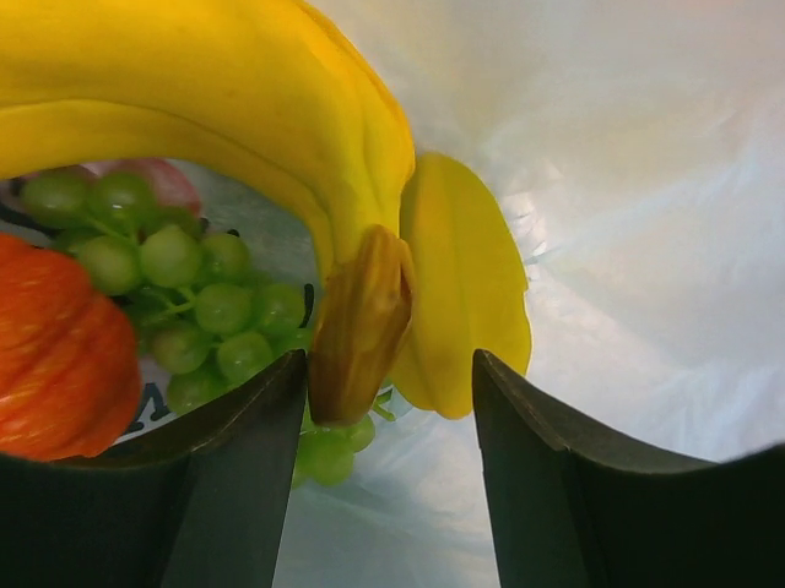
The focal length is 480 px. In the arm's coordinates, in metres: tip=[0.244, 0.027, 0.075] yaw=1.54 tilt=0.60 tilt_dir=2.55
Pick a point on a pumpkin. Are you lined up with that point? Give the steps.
Pumpkin: pixel (69, 366)
Spot straight below the gripper: (338, 292)
Error right in the picture ≈ -0.084 m
Error up in the picture ≈ 0.012 m, after correcting for the viewing angle (in raw pixels, the point is below the landing spot)
Picture right, in the arm's axes = (cos(yaw), sin(yaw)) = (cos(1.54), sin(1.54)) = (0.031, 1.000)
Picture up, in the arm's axes = (-sin(yaw), cos(yaw)) = (-1.000, 0.031)
Move = error right × picture right + error up × picture up = -0.084 × (0.031, 1.000) + 0.012 × (-1.000, 0.031) = (-0.015, -0.084) m
New position = tip + move = (0.244, 0.027) + (-0.015, -0.084) = (0.229, -0.057) m
Length of the move = √((-0.015)² + (-0.084)²) = 0.085 m
Lined up (within 0.02 m)? 0.085 ≥ 0.02, so no
